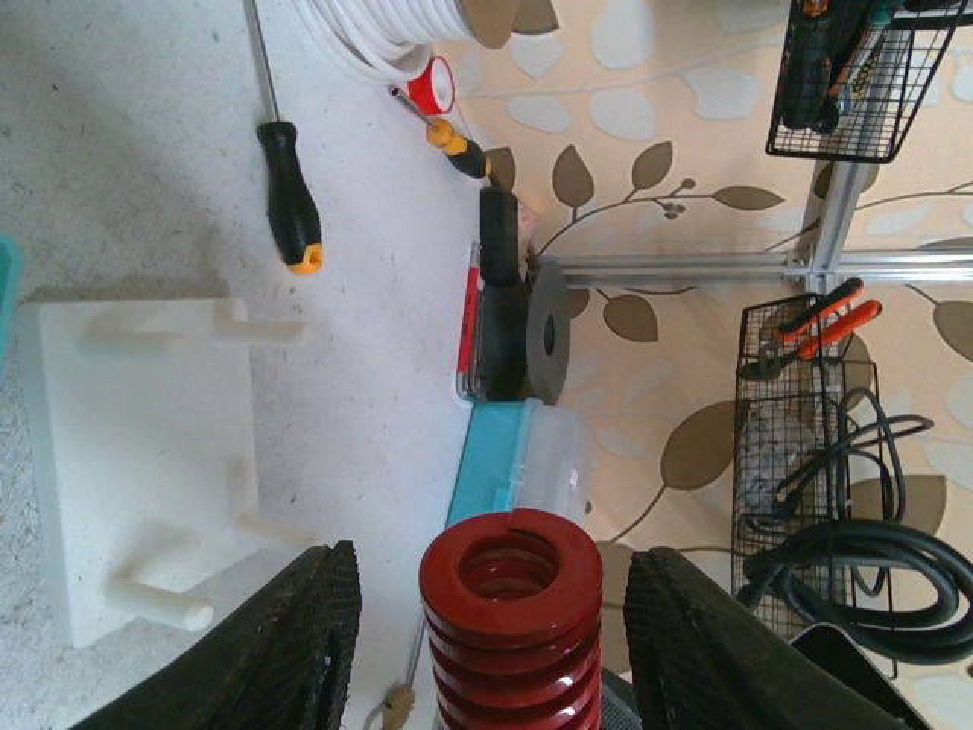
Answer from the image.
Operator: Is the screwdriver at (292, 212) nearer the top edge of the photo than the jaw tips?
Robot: yes
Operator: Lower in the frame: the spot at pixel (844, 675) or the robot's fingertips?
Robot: the spot at pixel (844, 675)
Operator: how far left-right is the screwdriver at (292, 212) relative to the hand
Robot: left 0.138 meters
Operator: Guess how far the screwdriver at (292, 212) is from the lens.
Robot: 0.387 meters
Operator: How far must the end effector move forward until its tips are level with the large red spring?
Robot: 0.013 meters
